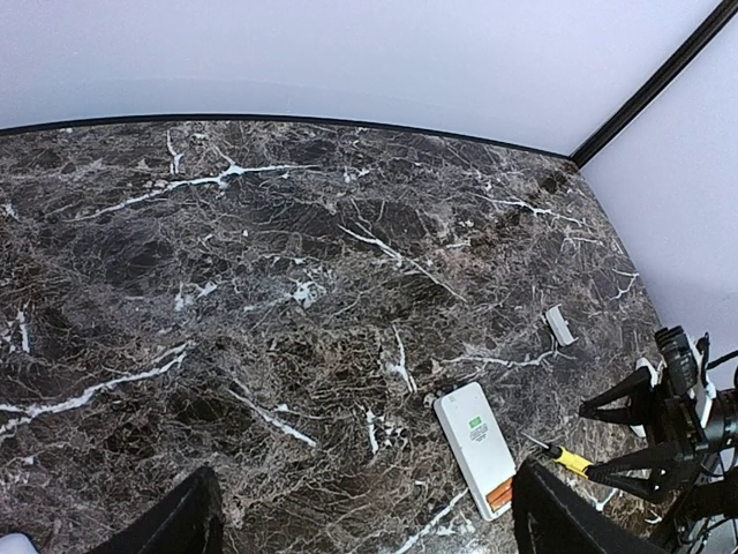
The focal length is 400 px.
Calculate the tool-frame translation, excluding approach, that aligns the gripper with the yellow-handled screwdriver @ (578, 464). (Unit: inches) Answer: The gripper should go 10.0 inches right and 10.5 inches down.
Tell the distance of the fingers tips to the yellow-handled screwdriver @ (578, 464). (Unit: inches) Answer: Around 16.5 inches to the yellow-handled screwdriver @ (578, 464).
